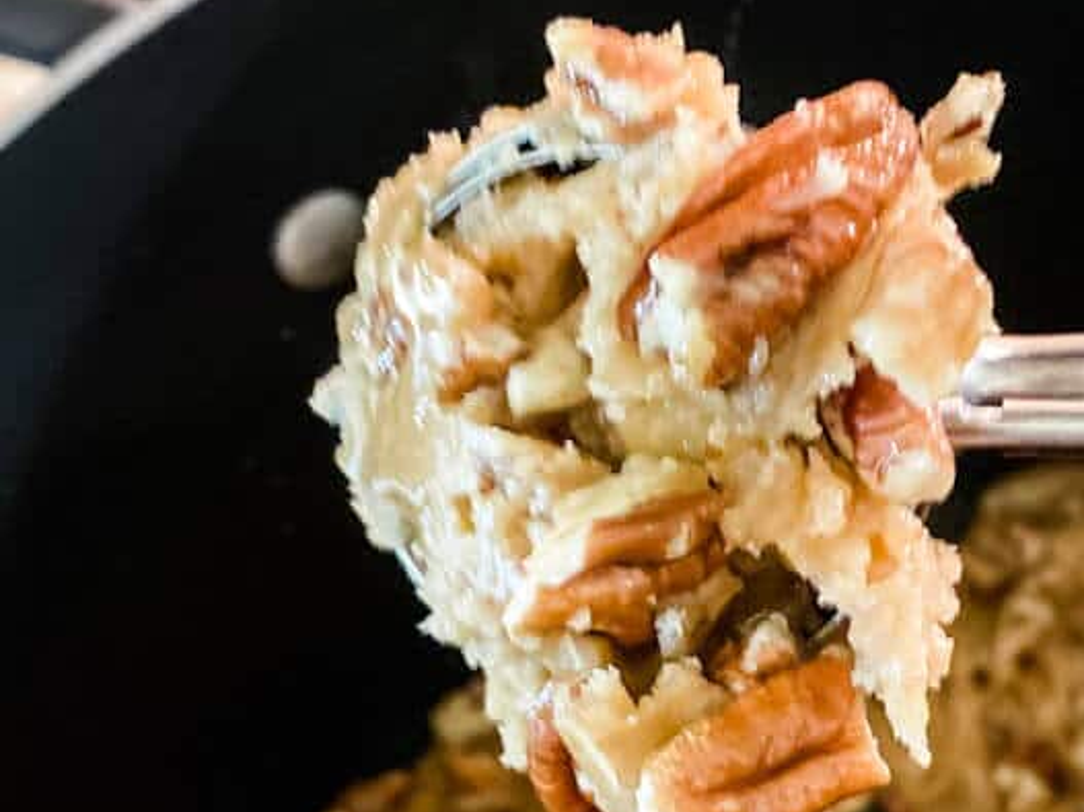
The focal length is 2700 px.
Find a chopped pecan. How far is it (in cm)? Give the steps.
Position in the image: (770, 231)
Opposite edges: (655, 348), (895, 97)
Span in pixels = √((895 − 655)² + (348 − 97)²) = 347 px
Actual span ≈ 2.1 cm
Depth = focal length × actual span / span in pixels = 2700 × 2.1 / 347 = 16.3 cm
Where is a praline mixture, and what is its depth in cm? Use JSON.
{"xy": [679, 447], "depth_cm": 16.9}
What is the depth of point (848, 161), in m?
0.16
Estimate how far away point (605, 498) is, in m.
0.17
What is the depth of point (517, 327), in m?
0.17
